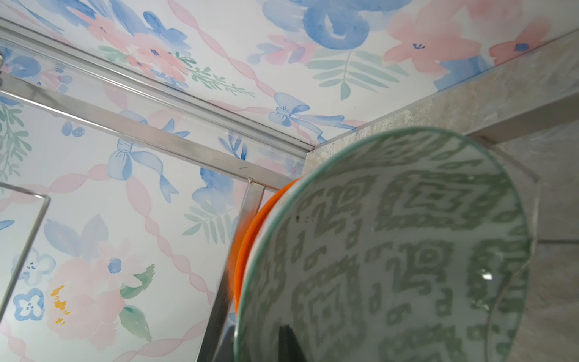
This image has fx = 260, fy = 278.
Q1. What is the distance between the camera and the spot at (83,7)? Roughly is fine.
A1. 34 cm, roughly.

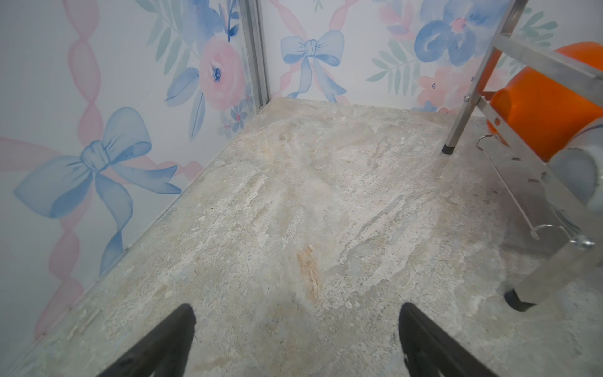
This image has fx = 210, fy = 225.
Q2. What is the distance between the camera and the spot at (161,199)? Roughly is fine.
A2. 34 cm, roughly.

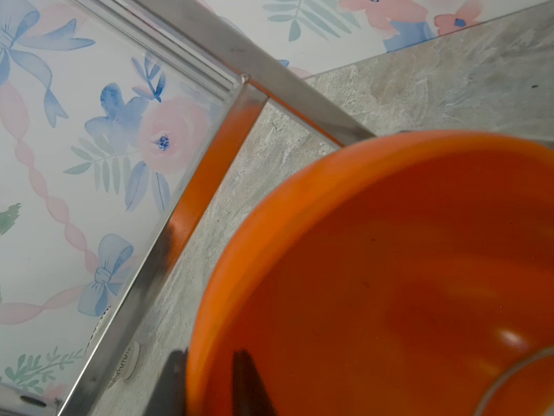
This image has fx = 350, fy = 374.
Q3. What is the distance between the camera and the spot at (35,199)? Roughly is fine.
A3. 53 cm, roughly.

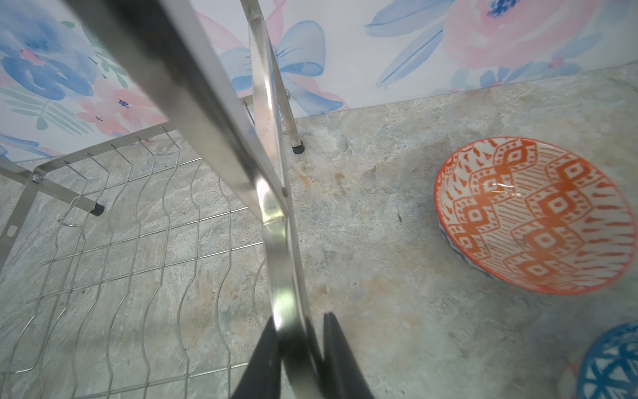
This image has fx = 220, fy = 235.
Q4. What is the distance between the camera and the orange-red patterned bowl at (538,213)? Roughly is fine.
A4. 19 cm, roughly.

